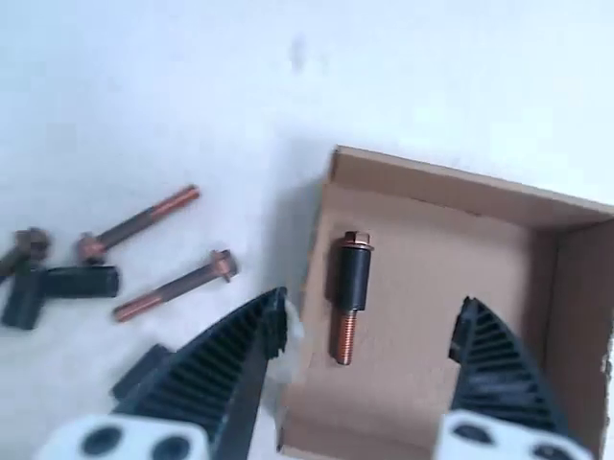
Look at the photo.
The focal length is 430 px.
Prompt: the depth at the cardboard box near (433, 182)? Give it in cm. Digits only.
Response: 21.7

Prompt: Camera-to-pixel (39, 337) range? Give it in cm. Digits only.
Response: 23.6

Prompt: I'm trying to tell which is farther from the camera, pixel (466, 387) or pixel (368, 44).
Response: pixel (368, 44)

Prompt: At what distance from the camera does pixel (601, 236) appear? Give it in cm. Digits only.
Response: 22.1

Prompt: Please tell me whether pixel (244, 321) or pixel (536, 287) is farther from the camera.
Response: pixel (536, 287)

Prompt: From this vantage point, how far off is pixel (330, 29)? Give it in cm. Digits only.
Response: 26.2

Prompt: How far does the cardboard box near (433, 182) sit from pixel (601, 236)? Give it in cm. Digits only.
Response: 9.1

